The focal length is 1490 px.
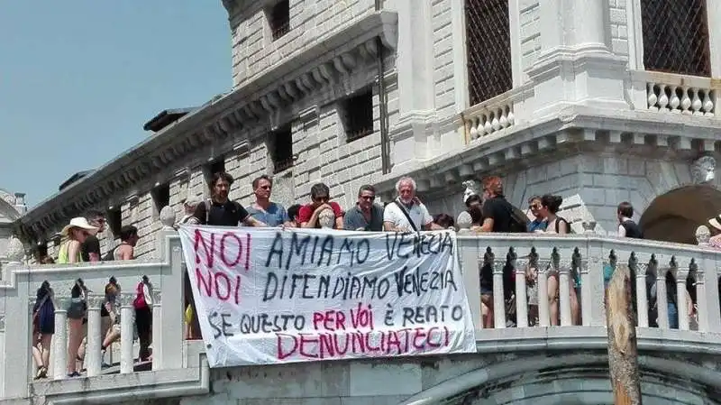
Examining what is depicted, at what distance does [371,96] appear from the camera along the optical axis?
89.6 ft

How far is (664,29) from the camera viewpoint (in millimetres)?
23453

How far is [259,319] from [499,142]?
8947 mm

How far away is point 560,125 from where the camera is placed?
21.5 meters

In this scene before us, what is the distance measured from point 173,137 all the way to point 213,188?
66.2 feet

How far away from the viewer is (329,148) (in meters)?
28.5

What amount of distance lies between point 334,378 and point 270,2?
18.5 meters

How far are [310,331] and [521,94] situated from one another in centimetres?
935

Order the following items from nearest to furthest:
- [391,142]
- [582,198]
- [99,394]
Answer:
[99,394] < [582,198] < [391,142]

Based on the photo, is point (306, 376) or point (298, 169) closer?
point (306, 376)

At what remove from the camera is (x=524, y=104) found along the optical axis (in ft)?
75.5

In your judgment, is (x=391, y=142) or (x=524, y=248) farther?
(x=391, y=142)

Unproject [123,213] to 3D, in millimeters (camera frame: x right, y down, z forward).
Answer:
(-6183, 283, 39062)

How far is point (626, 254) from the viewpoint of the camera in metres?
16.2

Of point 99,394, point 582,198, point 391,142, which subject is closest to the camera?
point 99,394

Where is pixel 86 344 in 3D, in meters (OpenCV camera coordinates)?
(-2.61, 1.35, 14.23)

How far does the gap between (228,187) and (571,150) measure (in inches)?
334

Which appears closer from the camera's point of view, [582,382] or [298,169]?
[582,382]

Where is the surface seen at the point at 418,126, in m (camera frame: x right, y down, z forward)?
(0.98, -1.28, 25.25)

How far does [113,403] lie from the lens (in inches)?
549

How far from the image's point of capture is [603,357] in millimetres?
15781

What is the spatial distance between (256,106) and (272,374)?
16.9 m

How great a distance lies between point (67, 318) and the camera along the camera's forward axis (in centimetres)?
1408
